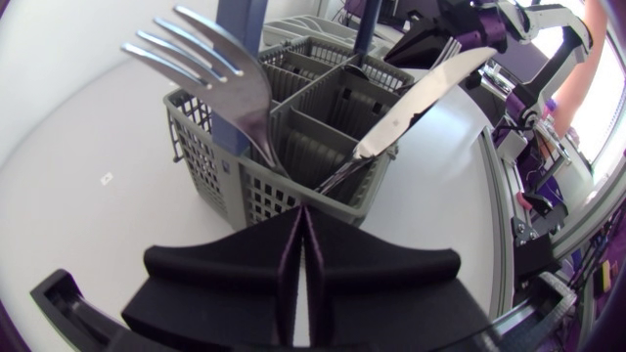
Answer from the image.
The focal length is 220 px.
**How much extra distance from the camera does the point at (x=487, y=87) have compared with the point at (x=405, y=85)?
a: 330 millimeters
b: 696 millimeters**
b

**How much extra distance from the camera does the point at (x=426, y=180) have compared with the point at (x=213, y=146)?
a: 99 millimeters
b: 166 millimeters
c: 59 millimeters
d: 35 millimeters**
b

**How much extra distance from the camera does the point at (x=381, y=49) have compared with the point at (x=156, y=269)?
a: 565 millimeters
b: 262 millimeters**
a

**How far is the point at (x=485, y=241) from where the picture was taken?
a: 425 millimeters
b: 226 millimeters**
b

